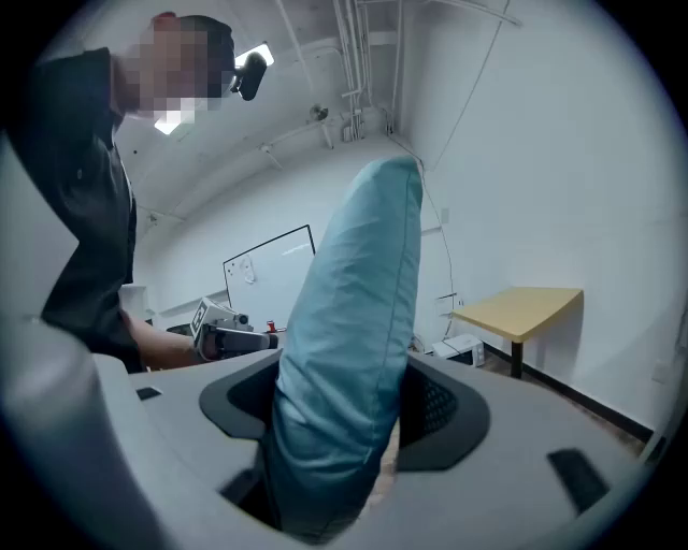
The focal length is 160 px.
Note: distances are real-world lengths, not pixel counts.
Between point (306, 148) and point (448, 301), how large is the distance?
108.18 inches

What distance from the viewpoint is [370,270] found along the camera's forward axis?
0.284 feet

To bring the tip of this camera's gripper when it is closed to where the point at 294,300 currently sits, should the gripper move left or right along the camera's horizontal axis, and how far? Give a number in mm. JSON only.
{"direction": "left", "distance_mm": 460}

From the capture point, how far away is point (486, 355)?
127.8cm

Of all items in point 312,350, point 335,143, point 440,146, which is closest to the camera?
point 312,350

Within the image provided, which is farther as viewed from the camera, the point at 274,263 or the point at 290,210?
the point at 290,210

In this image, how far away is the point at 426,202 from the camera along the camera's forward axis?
1.724m

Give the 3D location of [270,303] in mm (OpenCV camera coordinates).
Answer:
(-740, 291, 1536)

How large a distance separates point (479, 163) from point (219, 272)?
10.823 feet

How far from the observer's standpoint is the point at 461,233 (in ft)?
4.857

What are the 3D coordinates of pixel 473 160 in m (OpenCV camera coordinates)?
(1.041, -0.919, 0.946)

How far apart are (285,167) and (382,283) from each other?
2.652m

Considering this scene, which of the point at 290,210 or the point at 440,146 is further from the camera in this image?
the point at 290,210

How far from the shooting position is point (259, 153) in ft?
5.870

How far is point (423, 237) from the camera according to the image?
5.848 feet

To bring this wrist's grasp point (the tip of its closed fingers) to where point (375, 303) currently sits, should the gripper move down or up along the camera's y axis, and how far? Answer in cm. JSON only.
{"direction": "up", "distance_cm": 3.8}

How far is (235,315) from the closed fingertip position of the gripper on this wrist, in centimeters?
25.6

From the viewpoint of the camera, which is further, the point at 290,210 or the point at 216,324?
the point at 290,210

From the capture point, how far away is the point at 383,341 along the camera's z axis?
7.7 centimetres

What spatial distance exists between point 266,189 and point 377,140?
5.676 feet

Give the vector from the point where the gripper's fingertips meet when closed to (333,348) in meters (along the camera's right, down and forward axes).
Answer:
(0.002, -0.019, -0.035)

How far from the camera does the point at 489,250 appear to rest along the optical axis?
1133mm

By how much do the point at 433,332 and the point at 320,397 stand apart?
209.0 cm

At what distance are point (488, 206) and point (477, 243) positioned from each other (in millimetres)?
383

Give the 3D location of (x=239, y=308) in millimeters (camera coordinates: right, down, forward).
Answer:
(-1199, 393, 1652)

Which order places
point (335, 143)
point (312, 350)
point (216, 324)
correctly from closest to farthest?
point (312, 350) → point (216, 324) → point (335, 143)

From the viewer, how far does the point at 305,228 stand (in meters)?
1.428
